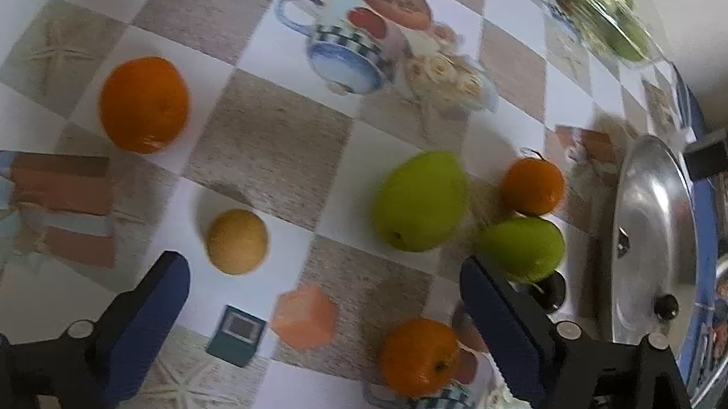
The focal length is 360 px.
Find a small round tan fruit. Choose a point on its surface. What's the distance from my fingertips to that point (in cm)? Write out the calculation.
Where the fingertips would meet: at (322, 246), depth ≈ 13.1 cm
Small round tan fruit: at (236, 238), depth ≈ 13.1 cm
Forward = object depth − fingertip depth = 13.1 − 13.1 = 0.0 cm
Right of the fingertips ≈ -3.2 cm
Down from the fingertips ≈ -0.2 cm
Total distance = √(forward² + right² + down²) = √(0.0² + (-3.2)² + (-0.2)²) = 3.2 cm
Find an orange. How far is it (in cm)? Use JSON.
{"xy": [146, 96], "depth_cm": 12.4}
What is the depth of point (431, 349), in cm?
12.9
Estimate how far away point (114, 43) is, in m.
0.16
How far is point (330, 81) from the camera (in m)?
0.18
